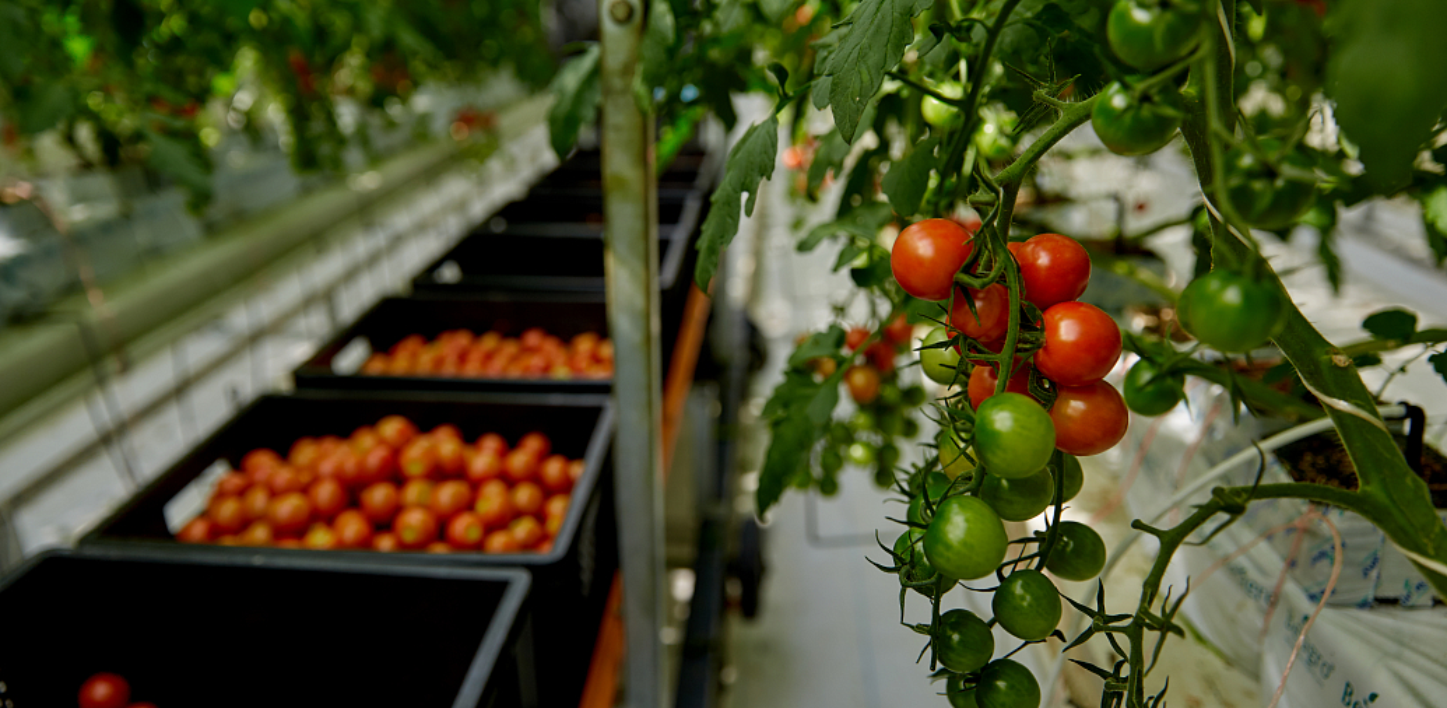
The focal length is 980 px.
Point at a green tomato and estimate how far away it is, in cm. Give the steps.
Position in the image: (1232, 311)
Edges: (1176, 305), (1285, 316)
Span in pixels = √((1285 − 1176)² + (316 − 305)²) = 110 px
Real span ≈ 3.7 cm
Depth = focal length × real span ÷ span in pixels = 980 × 3.7 ÷ 110 = 33.0 cm
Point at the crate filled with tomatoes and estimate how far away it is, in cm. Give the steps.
Position in the image: (469, 347)
Edges: (292, 374), (611, 342)
Span in pixels = √((611 − 292)² + (374 − 342)²) = 321 px
Real span ≈ 52.8 cm
Depth = focal length × real span ÷ span in pixels = 980 × 52.8 ÷ 321 = 161.2 cm
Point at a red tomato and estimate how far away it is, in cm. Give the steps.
Position in the image: (929, 256)
Edges: (905, 291), (954, 221)
Span in pixels = √((954 − 905)² + (291 − 221)²) = 85 px
Real span ≈ 3.6 cm
Depth = focal length × real span ÷ span in pixels = 980 × 3.6 ÷ 85 = 41.5 cm
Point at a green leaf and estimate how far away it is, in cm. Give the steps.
Position in the image: (733, 192)
Edges: (696, 281), (772, 116)
Span in pixels = √((772 − 696)² + (281 − 116)²) = 182 px
Real span ≈ 9.4 cm
Depth = focal length × real span ÷ span in pixels = 980 × 9.4 ÷ 182 = 50.6 cm
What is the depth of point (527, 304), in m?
1.674
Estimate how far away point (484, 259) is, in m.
1.957
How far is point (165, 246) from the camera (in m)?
1.397
